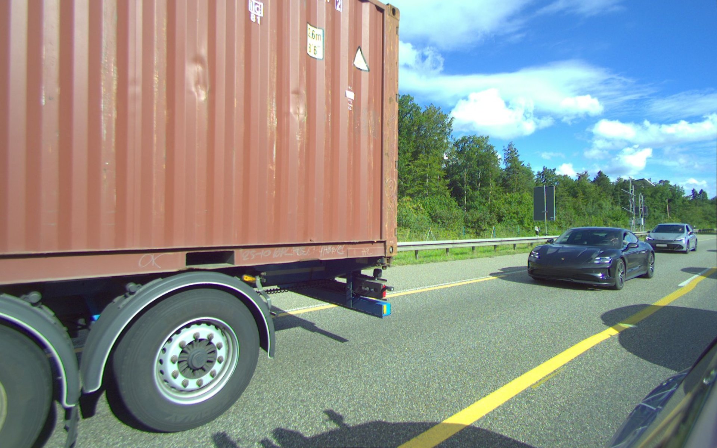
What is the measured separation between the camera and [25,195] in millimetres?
2071

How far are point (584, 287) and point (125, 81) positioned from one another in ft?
31.0

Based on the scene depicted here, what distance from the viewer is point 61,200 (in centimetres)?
213

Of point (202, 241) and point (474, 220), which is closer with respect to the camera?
point (202, 241)

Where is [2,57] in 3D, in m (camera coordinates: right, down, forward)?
(-1.86, -0.82, 1.96)

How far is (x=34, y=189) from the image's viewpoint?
2.10 m

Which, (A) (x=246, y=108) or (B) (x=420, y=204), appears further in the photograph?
(B) (x=420, y=204)

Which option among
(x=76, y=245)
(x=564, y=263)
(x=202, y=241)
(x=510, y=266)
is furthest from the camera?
(x=510, y=266)

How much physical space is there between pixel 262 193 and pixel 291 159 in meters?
0.39

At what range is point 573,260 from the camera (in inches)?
334

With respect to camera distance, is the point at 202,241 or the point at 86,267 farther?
the point at 202,241

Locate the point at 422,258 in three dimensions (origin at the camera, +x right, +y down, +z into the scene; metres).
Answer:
(2.65, 1.42, 14.27)

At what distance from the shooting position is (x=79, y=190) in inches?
86.6

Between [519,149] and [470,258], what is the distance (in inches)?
2701

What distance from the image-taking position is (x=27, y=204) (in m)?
2.06

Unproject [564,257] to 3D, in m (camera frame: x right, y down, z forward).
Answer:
(4.90, 0.86, 8.63)

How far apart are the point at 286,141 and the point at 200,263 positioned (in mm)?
1267

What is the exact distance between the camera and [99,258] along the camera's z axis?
7.51ft

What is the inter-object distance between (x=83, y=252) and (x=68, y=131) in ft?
2.26

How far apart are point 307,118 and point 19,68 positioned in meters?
1.87

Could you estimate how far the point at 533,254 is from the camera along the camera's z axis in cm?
935

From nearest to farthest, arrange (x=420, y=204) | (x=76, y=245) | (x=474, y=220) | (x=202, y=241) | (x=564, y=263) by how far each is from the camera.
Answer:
(x=76, y=245) < (x=202, y=241) < (x=564, y=263) < (x=420, y=204) < (x=474, y=220)

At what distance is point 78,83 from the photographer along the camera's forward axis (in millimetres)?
2174
